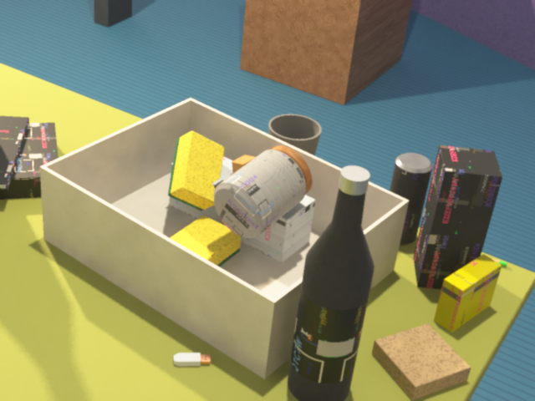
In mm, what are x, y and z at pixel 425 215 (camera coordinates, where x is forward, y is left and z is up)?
(1271, -221, -20)

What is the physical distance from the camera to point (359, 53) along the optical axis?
140.13 inches

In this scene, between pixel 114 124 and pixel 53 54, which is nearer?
pixel 114 124

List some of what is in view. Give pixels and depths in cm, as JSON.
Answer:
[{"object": "box", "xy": [456, 213], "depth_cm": 120.1}]

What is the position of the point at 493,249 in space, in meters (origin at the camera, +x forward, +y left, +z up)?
(2.885, -0.719, -0.155)

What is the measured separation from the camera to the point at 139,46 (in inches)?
153.71

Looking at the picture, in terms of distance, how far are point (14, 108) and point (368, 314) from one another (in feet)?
2.482

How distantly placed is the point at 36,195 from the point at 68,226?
158 mm

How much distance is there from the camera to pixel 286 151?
48.53 inches

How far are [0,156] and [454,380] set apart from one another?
73.9 centimetres

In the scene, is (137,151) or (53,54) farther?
(53,54)

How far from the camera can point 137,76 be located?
366.4 centimetres

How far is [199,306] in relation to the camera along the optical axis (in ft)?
3.670

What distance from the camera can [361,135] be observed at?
342.7 cm

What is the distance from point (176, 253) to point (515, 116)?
2839 millimetres

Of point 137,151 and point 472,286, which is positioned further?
point 137,151

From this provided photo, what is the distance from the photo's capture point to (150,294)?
1.175 m

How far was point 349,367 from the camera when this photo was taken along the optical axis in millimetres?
1044
